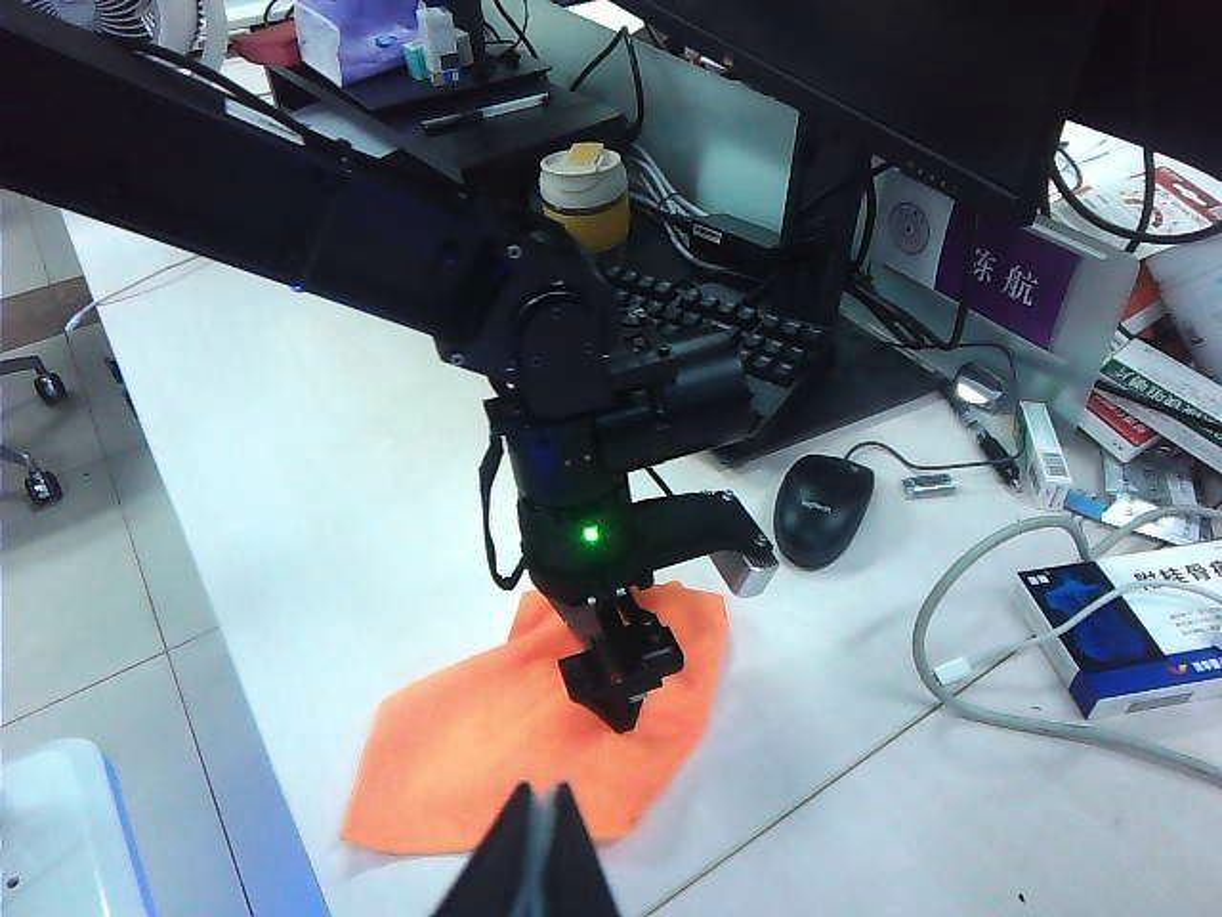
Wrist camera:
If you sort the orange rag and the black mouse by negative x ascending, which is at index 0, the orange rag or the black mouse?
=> the black mouse
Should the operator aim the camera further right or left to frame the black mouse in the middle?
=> right
